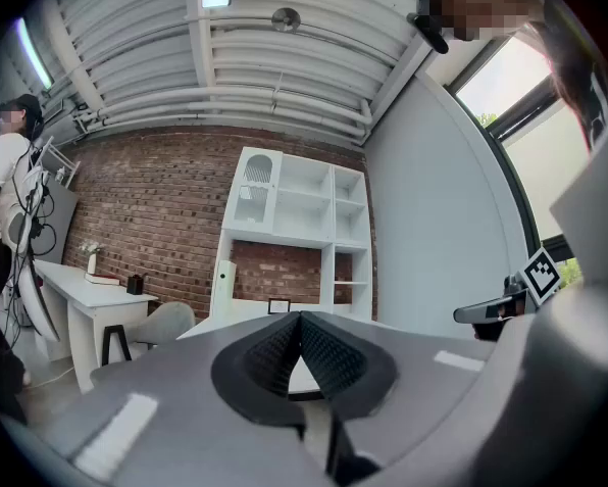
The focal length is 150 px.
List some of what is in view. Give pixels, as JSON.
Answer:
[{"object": "brick wall", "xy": [152, 214]}]

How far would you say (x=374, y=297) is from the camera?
1.351 metres

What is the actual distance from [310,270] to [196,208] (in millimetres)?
1094

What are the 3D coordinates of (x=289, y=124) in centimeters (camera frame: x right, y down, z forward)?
(-15.4, -128.3, 138.6)

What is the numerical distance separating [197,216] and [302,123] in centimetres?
143.3

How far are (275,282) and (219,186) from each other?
0.966 m

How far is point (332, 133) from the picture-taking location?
4.908 feet

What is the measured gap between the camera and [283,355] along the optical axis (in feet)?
0.277

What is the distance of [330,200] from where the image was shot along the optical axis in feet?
3.610

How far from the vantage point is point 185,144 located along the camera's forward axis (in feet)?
3.920

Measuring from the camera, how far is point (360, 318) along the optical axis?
38.60 inches

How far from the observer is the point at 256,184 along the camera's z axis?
94.8cm

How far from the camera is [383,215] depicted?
1446 mm

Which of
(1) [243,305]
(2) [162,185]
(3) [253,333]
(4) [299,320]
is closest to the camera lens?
(3) [253,333]

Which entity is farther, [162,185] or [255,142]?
[255,142]

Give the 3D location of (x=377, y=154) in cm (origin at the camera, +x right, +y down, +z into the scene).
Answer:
(87.5, -103.5, 154.9)

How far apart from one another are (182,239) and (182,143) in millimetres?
1096

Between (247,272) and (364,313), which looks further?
(247,272)
